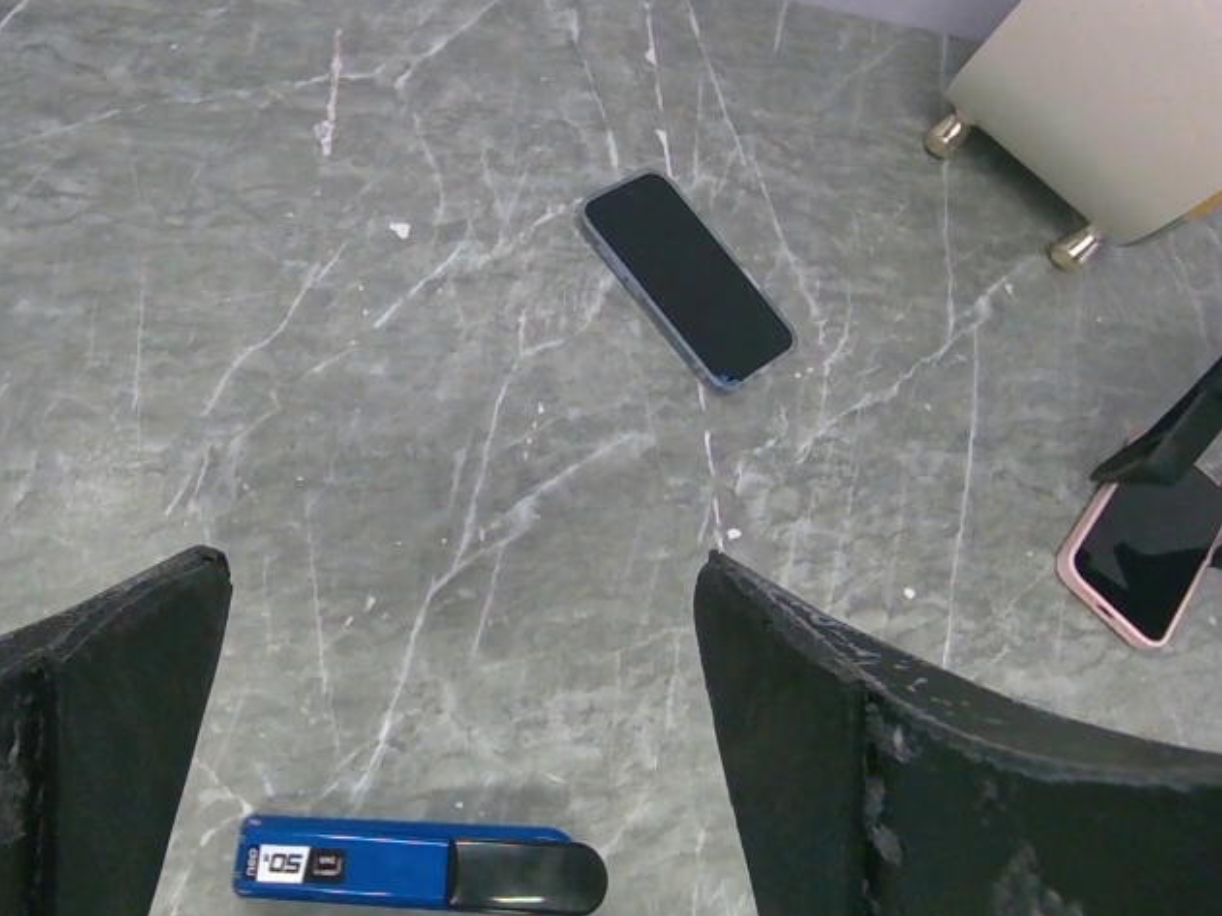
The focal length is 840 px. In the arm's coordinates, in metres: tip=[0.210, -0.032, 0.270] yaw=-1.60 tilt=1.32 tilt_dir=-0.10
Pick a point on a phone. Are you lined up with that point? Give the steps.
Phone: at (672, 266)
Going straight down, the gripper lands at: (337, 730)
Offset right in the picture ≈ 0.181 m
Offset up in the picture ≈ 0.279 m
Picture right, in the arm's axes = (cos(yaw), sin(yaw)) = (cos(-1.60), sin(-1.60)) = (-0.029, -1.000)
Picture up, in the arm's axes = (-sin(yaw), cos(yaw)) = (1.000, -0.029)
Move = offset right × picture right + offset up × picture up = 0.181 × (-0.029, -1.000) + 0.279 × (1.000, -0.029) = (0.274, -0.189) m
Target = tip + move = (0.210, -0.032) + (0.274, -0.189) = (0.484, -0.221) m
Distance to move = √(0.274² + (-0.189)²) = 0.333 m
Lined up (within 0.02 m)? 0.333 ≥ 0.02, so no
